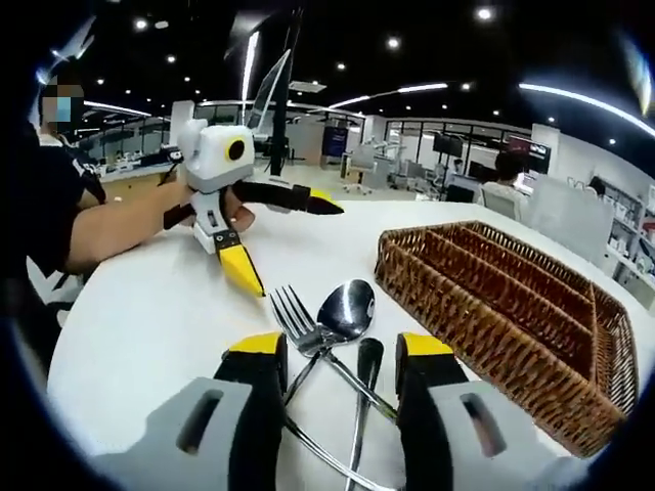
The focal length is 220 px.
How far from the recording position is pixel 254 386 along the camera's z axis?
0.201ft

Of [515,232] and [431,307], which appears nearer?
[431,307]

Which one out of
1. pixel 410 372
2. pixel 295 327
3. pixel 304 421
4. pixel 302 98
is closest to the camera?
pixel 410 372

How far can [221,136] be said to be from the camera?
7.03 inches

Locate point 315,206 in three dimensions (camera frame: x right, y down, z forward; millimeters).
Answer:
(-29, -40, 263)

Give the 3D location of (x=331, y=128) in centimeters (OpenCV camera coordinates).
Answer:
(-21.5, -292.3, 518.8)

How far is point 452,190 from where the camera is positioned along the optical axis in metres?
3.785

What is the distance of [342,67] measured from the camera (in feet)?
11.031

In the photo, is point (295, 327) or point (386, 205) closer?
point (295, 327)

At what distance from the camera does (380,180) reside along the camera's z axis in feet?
14.510

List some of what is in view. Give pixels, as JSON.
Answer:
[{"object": "white table", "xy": [155, 297]}]

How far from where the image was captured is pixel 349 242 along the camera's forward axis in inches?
12.68

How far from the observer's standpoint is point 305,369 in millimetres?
123

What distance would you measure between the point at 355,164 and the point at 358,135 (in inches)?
74.54

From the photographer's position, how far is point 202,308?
0.161 m

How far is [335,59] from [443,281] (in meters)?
4.552

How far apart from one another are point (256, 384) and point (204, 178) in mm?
198
